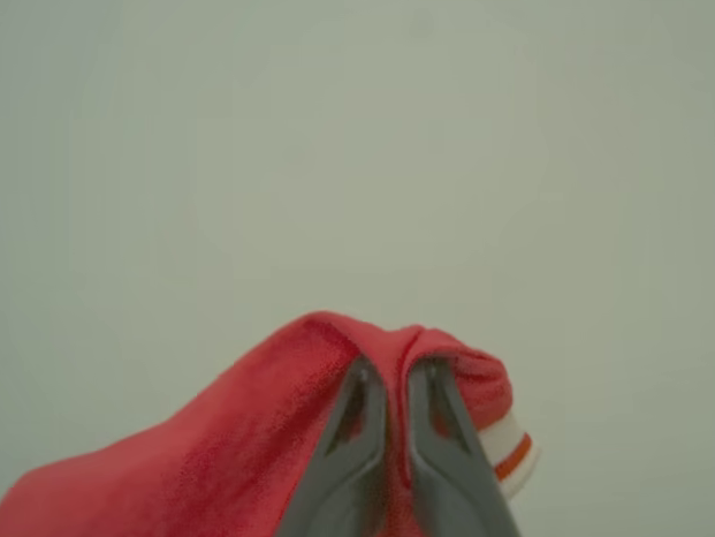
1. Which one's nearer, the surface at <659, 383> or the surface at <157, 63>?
The surface at <659, 383>
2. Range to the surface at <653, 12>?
14 in
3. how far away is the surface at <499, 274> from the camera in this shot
16 in
